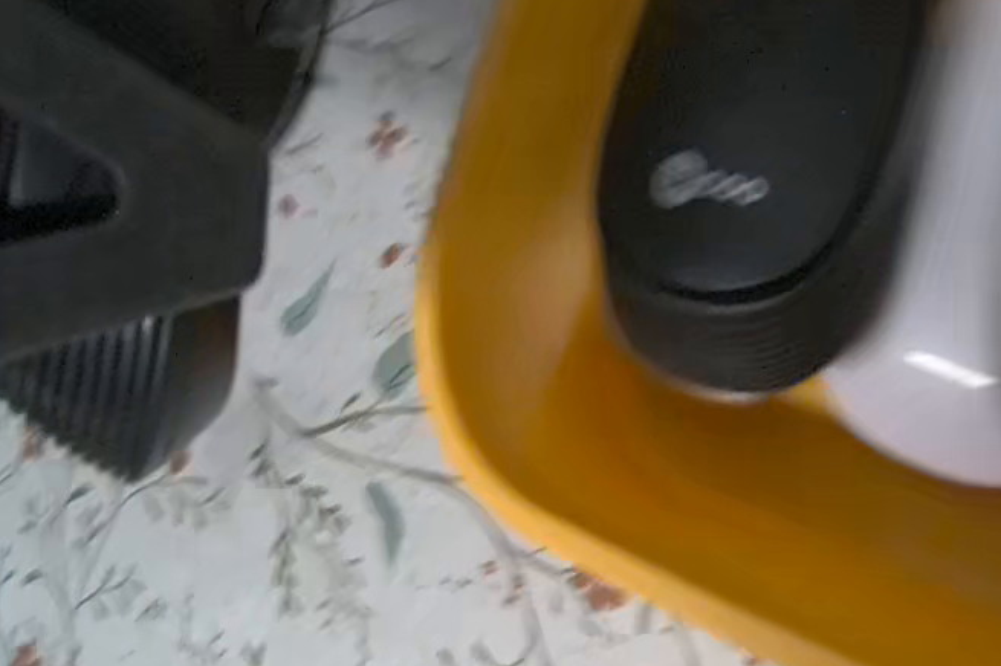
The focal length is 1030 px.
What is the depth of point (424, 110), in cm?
30.8
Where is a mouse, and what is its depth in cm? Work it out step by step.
Position in the image: (755, 191)
Edges: (611, 103), (897, 139)
Size in pixels = √((897 − 611)² + (139 − 103)²) = 288 px
Real size ≈ 5.5 cm
Depth = focal length × real size ÷ size in pixels = 1030 × 5.5 ÷ 288 = 19.7 cm
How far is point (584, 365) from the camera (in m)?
0.24
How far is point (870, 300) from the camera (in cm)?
19.2
